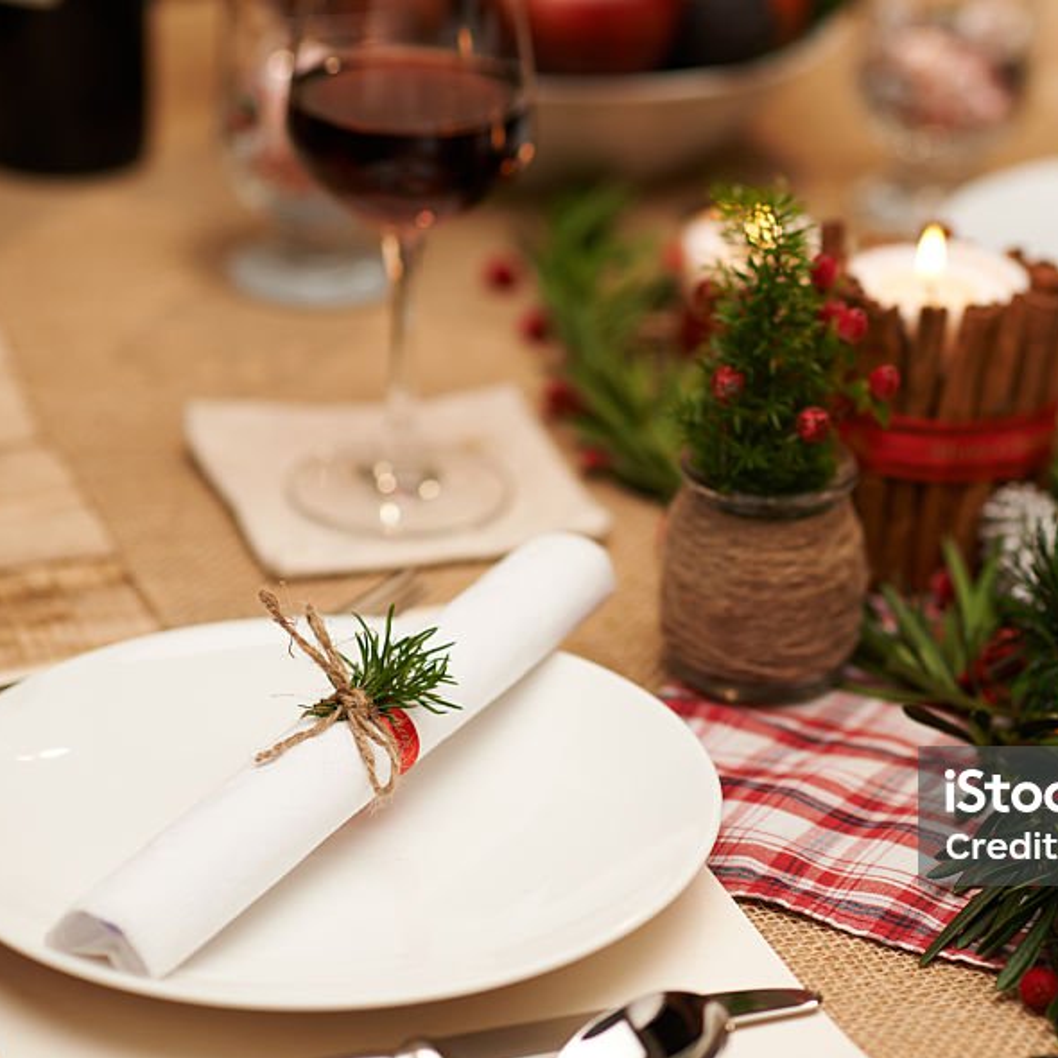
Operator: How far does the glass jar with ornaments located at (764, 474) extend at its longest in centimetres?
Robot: 18.2 cm
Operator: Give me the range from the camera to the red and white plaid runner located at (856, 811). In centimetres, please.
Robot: 112.3 cm
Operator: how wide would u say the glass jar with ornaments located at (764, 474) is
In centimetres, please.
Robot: 6.1 cm
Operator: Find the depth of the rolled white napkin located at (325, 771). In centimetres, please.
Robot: 102.5 cm
